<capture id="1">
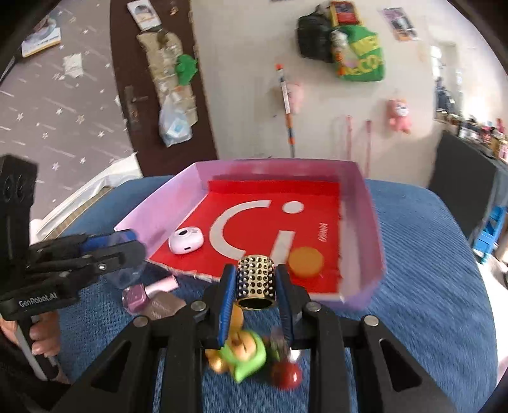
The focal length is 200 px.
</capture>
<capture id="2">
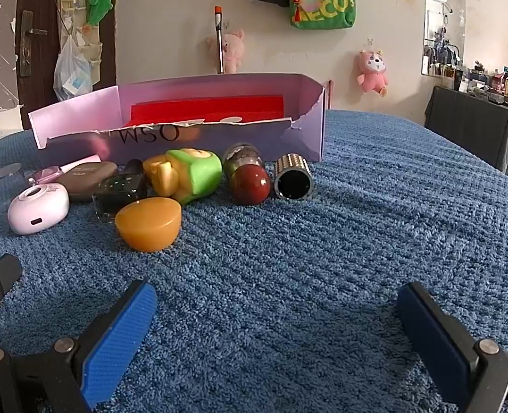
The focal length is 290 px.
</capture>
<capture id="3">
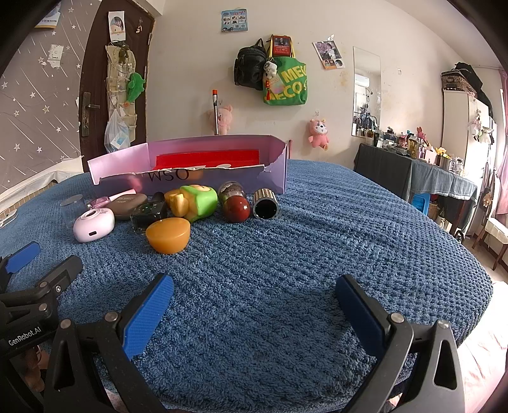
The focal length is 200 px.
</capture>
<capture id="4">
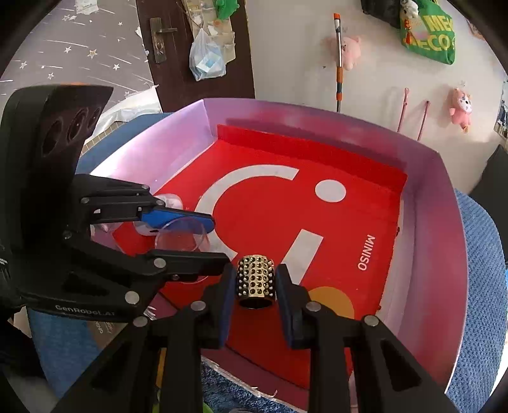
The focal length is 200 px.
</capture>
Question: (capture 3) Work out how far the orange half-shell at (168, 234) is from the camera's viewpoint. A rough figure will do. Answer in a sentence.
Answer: The depth is 0.14 metres.

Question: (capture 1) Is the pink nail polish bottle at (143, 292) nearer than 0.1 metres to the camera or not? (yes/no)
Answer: no

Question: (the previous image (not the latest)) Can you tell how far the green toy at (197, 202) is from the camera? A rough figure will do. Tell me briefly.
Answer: 0.17 metres from the camera.

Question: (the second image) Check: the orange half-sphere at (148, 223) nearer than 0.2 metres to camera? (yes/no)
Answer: yes

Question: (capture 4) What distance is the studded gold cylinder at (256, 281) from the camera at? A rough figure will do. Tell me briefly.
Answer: Close to 0.11 metres.

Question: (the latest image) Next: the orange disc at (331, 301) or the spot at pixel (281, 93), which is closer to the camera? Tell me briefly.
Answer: Should be the orange disc at (331, 301).

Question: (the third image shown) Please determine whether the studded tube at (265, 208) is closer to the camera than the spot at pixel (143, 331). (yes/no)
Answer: no

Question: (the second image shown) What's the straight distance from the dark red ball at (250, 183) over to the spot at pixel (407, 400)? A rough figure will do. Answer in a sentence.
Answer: I'd say 0.14 metres.

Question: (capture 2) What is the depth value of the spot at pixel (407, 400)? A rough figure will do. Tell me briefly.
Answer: Looks like 0.07 metres.

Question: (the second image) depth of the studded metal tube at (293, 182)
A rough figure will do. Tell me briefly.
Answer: Roughly 0.19 metres.

